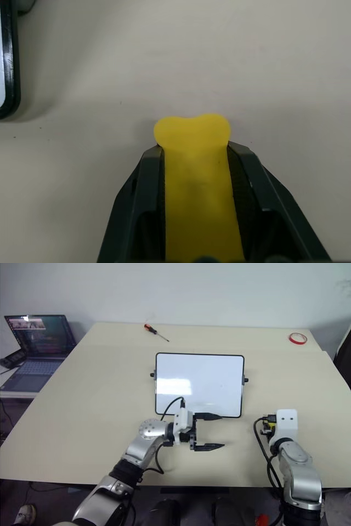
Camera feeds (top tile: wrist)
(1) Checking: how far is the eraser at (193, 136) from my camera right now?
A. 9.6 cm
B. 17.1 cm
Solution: A
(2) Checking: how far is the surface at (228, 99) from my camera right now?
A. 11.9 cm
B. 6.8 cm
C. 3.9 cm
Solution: A
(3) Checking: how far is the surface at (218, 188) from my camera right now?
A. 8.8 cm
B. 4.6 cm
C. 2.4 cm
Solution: A
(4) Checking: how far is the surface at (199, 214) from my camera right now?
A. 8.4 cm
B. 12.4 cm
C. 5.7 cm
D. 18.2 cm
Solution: A
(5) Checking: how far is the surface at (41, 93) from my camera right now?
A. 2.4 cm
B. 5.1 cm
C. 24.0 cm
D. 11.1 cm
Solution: D
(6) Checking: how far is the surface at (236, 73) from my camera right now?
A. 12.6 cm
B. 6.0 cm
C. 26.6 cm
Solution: A
